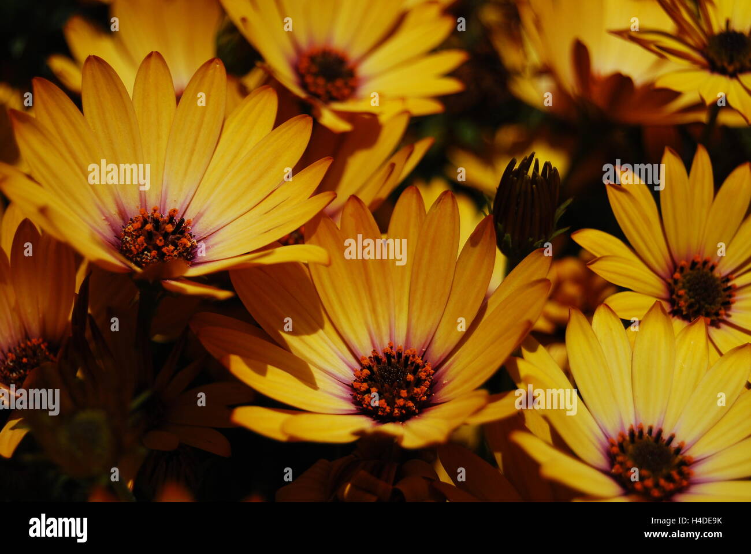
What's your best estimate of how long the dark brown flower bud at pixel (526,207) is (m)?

0.017m

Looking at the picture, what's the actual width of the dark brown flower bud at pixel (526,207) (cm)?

1.1cm

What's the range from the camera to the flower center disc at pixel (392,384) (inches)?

7.0in

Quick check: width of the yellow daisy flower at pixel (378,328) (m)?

0.050m

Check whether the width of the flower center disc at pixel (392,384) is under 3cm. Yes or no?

Yes

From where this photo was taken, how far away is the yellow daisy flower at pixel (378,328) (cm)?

18.6cm

